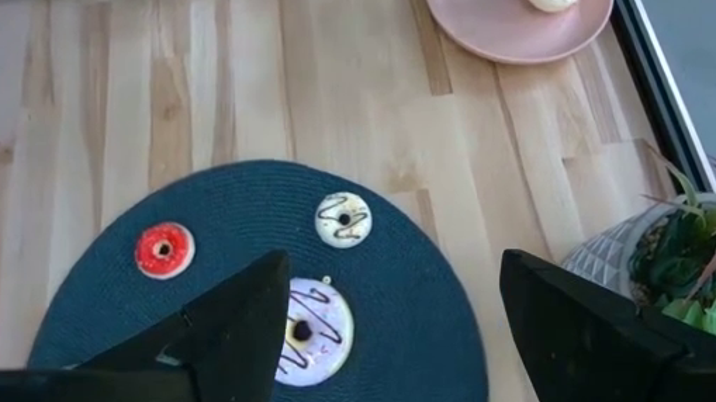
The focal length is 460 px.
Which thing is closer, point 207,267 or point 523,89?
point 207,267

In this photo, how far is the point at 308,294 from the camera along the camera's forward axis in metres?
0.37

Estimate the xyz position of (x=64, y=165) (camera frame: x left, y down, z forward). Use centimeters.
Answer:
(28.5, -3.5, 44.3)

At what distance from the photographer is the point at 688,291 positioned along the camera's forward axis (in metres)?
0.24

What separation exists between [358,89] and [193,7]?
0.686 ft

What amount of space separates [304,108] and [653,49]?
35.9 centimetres

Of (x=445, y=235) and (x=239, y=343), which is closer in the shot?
(x=239, y=343)

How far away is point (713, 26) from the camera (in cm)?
148.8

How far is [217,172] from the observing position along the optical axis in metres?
0.43

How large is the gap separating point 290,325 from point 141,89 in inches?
11.43

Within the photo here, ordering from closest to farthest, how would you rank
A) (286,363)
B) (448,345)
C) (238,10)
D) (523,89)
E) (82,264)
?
(286,363) → (448,345) → (82,264) → (523,89) → (238,10)

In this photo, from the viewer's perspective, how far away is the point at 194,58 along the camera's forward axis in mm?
478

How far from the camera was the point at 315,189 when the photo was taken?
423mm

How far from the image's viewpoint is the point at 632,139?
438 mm

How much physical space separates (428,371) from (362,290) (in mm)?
85

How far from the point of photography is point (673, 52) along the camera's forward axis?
145.4 centimetres

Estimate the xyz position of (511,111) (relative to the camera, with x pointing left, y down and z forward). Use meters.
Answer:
(-0.152, -0.089, 0.451)

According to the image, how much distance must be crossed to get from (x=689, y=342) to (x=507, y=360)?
1.129 ft

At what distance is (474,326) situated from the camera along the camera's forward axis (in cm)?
38.3

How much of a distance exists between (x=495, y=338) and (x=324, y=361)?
14.6 centimetres

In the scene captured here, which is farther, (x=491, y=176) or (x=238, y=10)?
(x=238, y=10)

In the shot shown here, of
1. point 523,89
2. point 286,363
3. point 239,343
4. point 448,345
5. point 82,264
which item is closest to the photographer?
point 239,343

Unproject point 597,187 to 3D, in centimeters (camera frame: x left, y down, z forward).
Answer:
(-22.3, -1.3, 42.4)
